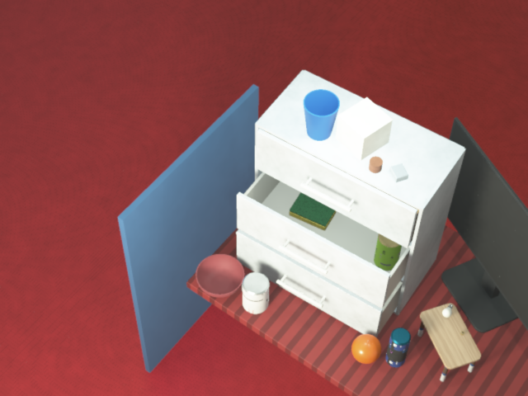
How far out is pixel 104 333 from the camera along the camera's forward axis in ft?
12.158

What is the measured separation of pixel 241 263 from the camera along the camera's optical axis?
9.546ft

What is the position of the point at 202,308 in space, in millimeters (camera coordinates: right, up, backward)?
(-228, -408, -3726)

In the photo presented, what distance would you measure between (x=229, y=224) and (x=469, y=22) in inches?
72.21

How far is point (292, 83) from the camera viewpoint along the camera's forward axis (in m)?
2.659

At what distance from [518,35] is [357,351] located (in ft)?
8.064

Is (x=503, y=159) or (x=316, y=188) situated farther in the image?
(x=503, y=159)

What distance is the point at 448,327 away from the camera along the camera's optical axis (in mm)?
2696

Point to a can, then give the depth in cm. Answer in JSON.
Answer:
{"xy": [255, 293], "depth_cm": 274.0}

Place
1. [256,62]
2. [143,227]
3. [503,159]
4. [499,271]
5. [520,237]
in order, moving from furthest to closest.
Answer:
[256,62] > [503,159] > [143,227] > [499,271] > [520,237]

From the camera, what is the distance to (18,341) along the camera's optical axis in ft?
12.086

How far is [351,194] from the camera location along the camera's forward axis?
2.526 m

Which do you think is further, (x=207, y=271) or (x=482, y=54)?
(x=482, y=54)

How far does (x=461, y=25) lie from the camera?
184.58 inches

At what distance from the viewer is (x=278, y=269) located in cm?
280.5

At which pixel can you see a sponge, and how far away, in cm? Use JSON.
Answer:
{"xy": [312, 211], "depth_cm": 278.8}

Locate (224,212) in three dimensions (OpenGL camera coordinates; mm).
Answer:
(-134, -49, -3442)

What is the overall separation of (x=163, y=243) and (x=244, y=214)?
529mm

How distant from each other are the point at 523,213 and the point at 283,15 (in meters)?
2.459
